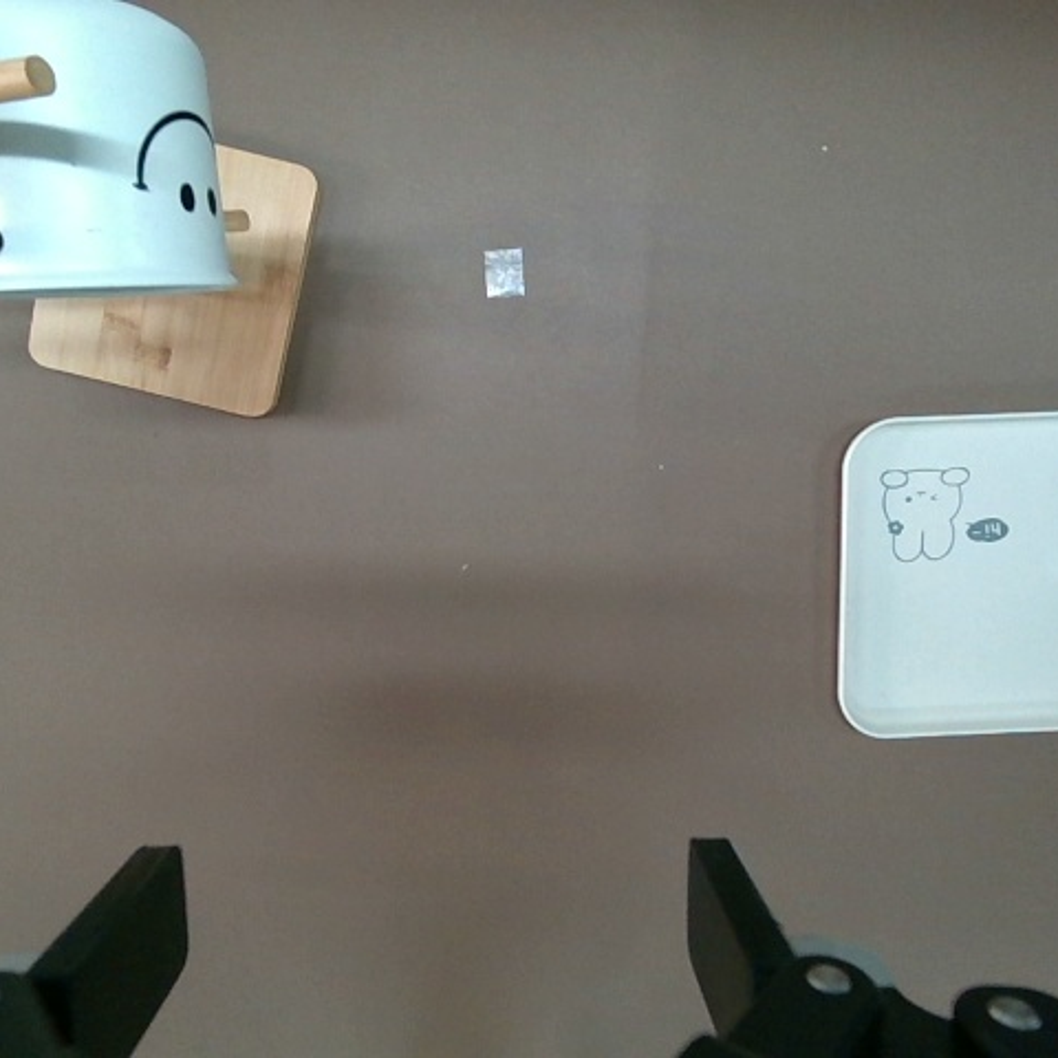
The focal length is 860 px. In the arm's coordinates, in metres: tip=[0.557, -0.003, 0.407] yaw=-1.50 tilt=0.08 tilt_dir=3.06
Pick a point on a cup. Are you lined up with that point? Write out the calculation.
Cup: at (80, 188)
Going straight down, the gripper lands at: (488, 526)
Gap right in the image ≈ -0.108 m
Gap up in the image ≈ 0.150 m
Image right, in the arm's axes = (cos(yaw), sin(yaw)) = (cos(-1.50), sin(-1.50)) = (0.071, -0.997)
Image up, in the arm's axes = (-sin(yaw), cos(yaw)) = (0.997, 0.071)
Move = gap right × image right + gap up × image up = -0.108 × (0.071, -0.997) + 0.150 × (0.997, 0.071) = (0.142, 0.118) m
Goal = tip + move = (0.557, -0.003) + (0.142, 0.118) = (0.699, 0.115) m
Length of the move = √(0.142² + 0.118²) = 0.185 m
Lined up (within 0.02 m)? 0.185 ≥ 0.02, so no
